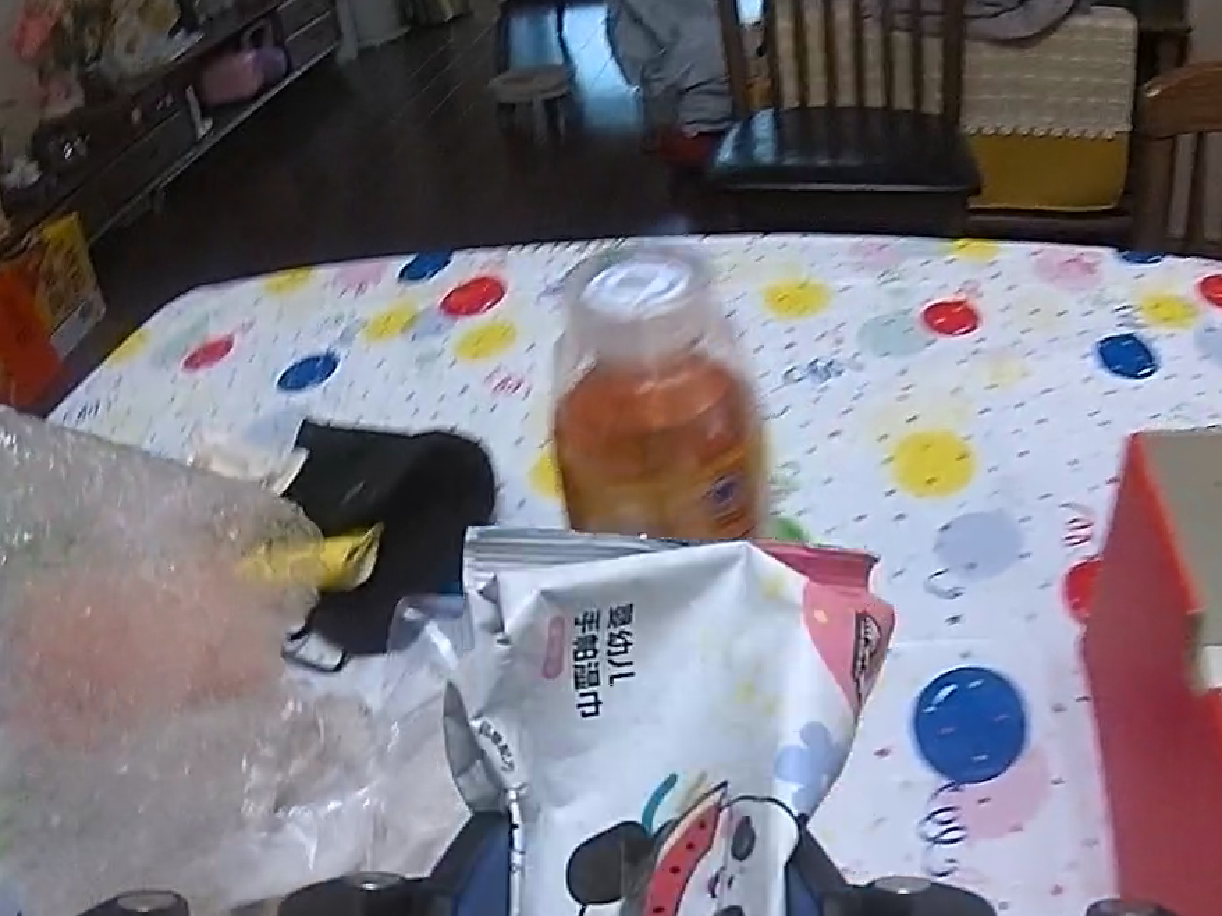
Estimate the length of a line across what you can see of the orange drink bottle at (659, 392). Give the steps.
Actual size ~ 5.9 cm
Opposite edges: (552, 402), (752, 384)
Size in the image = sqrt((752 - 552)**2 + (402 - 384)**2) = 201 px
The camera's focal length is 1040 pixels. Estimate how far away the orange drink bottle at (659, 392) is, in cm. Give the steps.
Depth = focal length * actual size / size in the image = 1040 * 5.9 / 201 = 30.5 cm
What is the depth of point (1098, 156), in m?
1.748
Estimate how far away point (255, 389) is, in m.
0.632
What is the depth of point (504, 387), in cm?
58.7
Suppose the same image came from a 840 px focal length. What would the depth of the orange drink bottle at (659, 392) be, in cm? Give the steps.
Depth = focal length * actual size / size in the image = 840 * 5.9 / 201 = 24.7 cm
